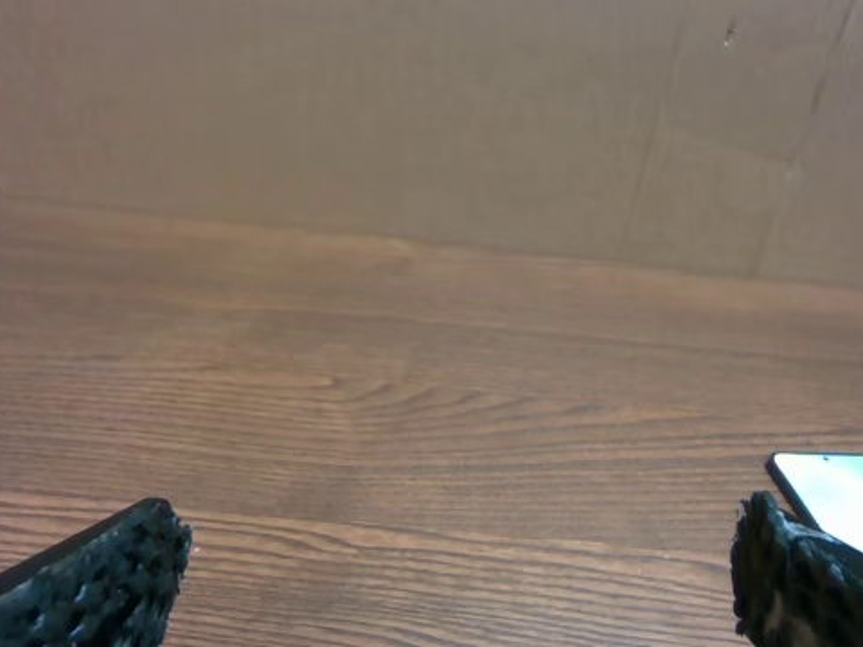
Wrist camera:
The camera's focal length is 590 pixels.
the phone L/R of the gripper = right
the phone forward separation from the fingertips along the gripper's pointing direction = 192 millimeters
